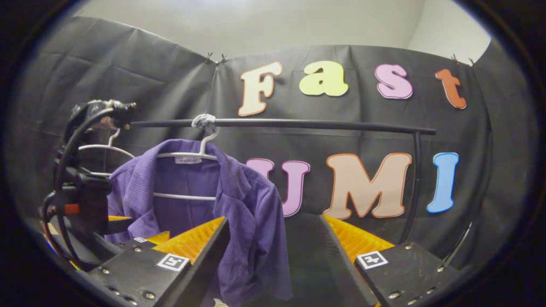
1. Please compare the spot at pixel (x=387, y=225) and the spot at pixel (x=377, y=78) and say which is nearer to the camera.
The spot at pixel (x=387, y=225).
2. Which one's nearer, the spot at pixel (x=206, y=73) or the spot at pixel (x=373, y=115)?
The spot at pixel (x=373, y=115).
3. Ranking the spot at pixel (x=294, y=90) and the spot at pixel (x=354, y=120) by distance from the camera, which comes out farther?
The spot at pixel (x=294, y=90).
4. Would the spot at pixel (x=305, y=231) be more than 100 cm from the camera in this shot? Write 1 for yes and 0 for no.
0
